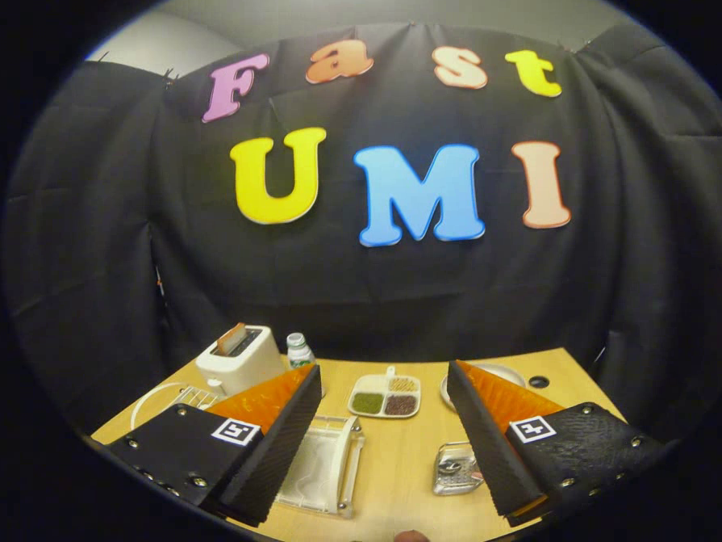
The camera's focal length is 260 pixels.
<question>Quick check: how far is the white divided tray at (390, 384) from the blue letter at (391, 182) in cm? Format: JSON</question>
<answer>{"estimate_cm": 58}</answer>
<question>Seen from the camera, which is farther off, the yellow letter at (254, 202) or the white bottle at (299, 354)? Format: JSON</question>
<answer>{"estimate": "yellow letter"}</answer>
